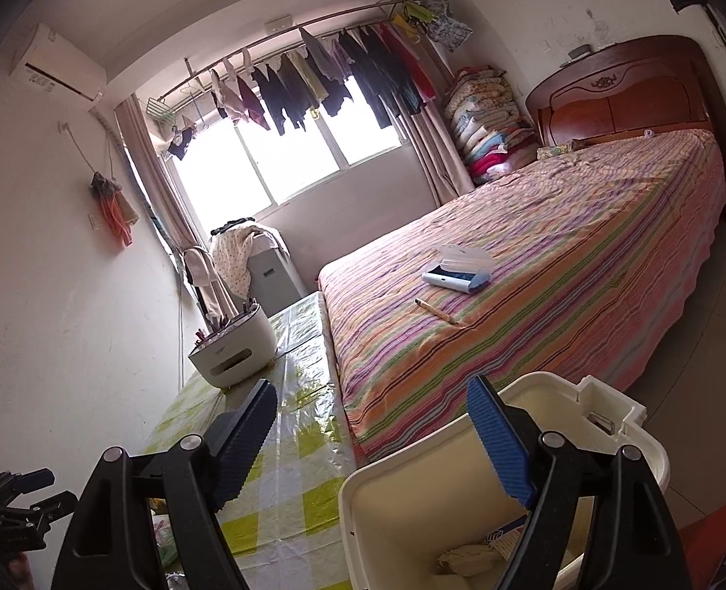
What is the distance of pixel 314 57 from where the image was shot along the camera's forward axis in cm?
174.6

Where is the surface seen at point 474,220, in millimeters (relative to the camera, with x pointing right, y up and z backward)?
(370, 250, -931)

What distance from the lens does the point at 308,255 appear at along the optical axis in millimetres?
2830

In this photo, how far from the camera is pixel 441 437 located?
0.750ft

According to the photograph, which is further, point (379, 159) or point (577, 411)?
point (379, 159)

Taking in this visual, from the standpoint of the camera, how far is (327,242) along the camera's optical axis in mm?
2842

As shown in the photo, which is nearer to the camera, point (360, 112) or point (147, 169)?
point (147, 169)

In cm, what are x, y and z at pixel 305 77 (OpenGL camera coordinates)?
(-46.2, 171.5, -188.9)

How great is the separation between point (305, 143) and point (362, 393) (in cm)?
285.9

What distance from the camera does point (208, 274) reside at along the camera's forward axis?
1.68 meters

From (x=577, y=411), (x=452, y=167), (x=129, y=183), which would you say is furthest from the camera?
(x=452, y=167)

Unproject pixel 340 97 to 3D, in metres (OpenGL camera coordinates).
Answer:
(-0.192, 1.573, -2.021)

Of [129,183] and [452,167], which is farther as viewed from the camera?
[452,167]

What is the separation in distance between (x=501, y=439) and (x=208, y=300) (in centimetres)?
198.1

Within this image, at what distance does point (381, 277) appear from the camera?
852 mm

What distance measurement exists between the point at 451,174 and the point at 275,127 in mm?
1705

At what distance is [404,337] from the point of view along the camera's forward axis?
433 mm

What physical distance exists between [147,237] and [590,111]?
2931 mm

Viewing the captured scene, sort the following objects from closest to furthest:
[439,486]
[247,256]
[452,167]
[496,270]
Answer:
[439,486] → [496,270] → [247,256] → [452,167]

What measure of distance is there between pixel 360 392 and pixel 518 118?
2.78 meters

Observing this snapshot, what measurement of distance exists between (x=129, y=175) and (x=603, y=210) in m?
2.25

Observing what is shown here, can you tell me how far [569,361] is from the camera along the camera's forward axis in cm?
40.1

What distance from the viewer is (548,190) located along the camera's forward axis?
0.83 metres
